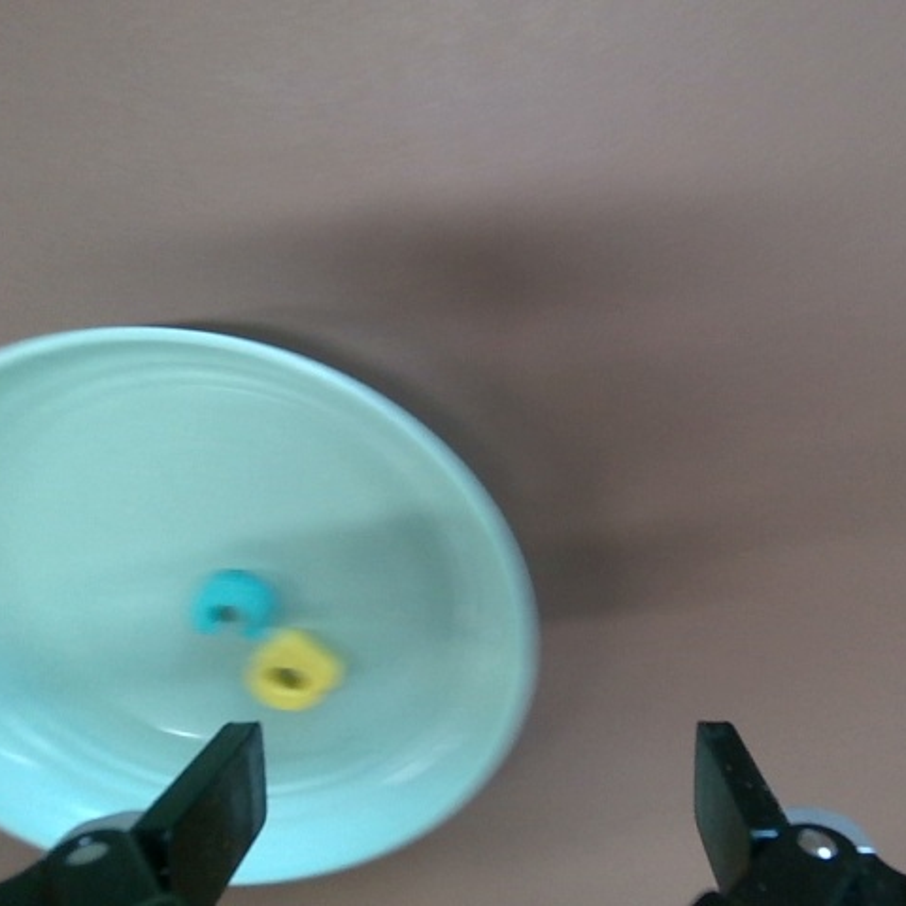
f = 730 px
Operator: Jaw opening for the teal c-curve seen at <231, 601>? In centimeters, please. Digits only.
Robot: 2.5
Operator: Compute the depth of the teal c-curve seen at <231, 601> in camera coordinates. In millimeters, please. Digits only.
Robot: 232
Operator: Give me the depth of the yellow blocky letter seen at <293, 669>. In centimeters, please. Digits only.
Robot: 24.5
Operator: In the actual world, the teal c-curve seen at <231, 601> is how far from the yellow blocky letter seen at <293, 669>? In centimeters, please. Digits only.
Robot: 3.3
